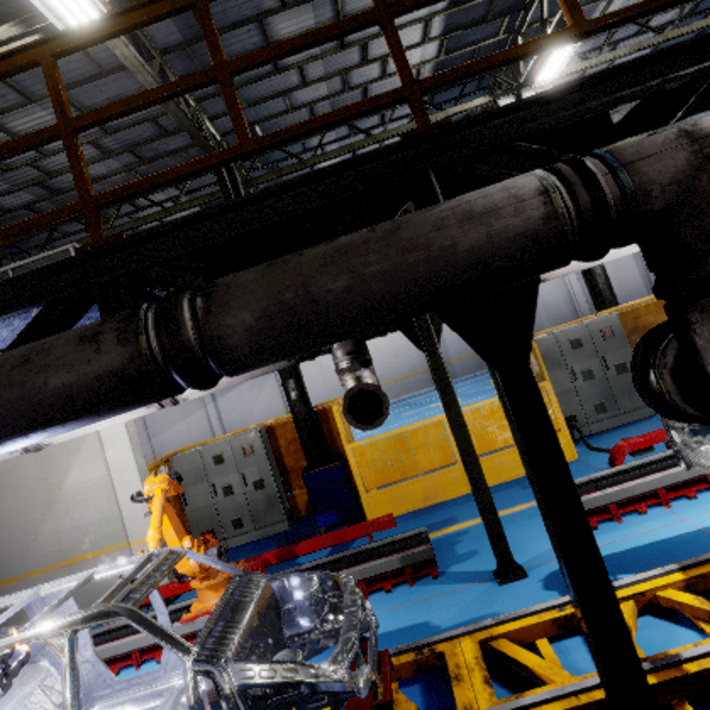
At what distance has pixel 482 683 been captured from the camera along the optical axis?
489cm

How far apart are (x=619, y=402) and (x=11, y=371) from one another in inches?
454

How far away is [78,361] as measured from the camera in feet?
8.21

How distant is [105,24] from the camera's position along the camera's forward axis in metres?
2.99

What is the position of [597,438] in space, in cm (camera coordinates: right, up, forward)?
(479, -158, 1132)

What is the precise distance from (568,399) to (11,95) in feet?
39.5

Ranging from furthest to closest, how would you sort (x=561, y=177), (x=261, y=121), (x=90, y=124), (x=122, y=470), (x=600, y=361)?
(x=261, y=121), (x=600, y=361), (x=122, y=470), (x=90, y=124), (x=561, y=177)

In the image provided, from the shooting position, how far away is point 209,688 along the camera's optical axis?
14.1 ft

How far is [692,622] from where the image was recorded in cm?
518

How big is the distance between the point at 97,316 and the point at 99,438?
21.0 feet

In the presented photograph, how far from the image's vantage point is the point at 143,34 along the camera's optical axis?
803 cm

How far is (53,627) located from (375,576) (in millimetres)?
4195

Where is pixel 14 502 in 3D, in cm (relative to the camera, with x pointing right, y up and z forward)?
(-668, -282, 1063)

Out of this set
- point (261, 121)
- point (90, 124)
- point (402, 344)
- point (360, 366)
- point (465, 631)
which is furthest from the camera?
point (402, 344)

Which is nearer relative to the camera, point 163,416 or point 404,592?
point 404,592

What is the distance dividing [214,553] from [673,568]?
213 inches

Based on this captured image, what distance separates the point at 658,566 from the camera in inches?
244

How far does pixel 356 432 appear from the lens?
22.3 meters

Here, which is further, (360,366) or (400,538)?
(400,538)

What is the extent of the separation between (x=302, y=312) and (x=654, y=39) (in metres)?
15.2

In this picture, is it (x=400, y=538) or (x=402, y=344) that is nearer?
(x=400, y=538)

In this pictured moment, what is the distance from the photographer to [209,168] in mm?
3013

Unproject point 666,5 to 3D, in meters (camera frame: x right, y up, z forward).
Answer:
(1.73, 1.95, 2.90)
